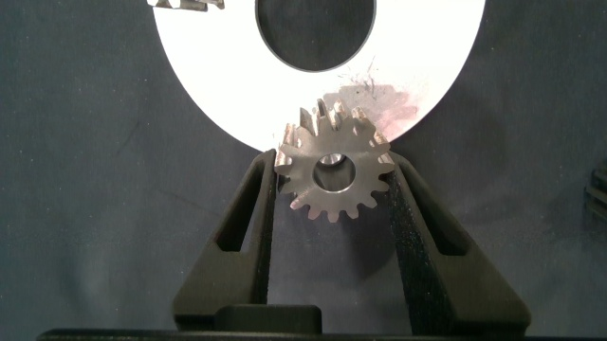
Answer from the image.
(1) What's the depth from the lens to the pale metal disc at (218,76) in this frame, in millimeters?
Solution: 141
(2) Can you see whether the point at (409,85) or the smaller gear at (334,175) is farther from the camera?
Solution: point at (409,85)
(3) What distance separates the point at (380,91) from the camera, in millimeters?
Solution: 143
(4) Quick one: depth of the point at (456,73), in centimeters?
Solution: 13.9
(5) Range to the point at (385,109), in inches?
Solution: 5.7
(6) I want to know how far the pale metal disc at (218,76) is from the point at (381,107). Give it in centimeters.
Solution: 7.7
